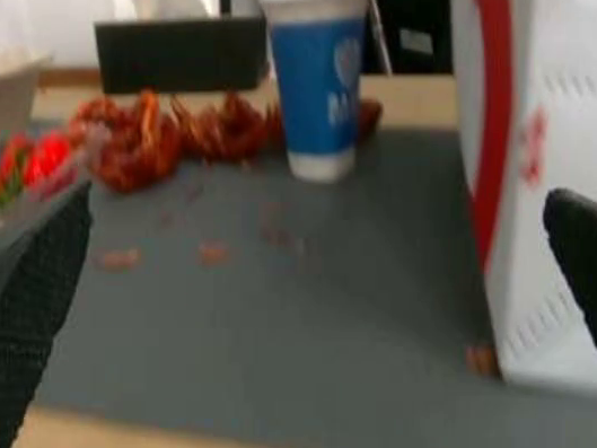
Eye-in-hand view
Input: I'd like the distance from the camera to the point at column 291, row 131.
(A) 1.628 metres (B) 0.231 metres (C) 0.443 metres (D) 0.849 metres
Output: (C)
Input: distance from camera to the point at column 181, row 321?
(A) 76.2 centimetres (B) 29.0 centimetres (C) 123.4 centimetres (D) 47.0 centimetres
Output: (B)
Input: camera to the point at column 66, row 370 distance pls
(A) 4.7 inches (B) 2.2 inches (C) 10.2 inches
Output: (C)
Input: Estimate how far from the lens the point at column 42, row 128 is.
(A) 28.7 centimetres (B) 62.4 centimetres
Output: (B)
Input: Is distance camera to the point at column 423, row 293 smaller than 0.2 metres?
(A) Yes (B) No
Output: (B)
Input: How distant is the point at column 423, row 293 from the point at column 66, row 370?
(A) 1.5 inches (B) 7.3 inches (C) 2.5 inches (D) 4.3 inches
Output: (B)
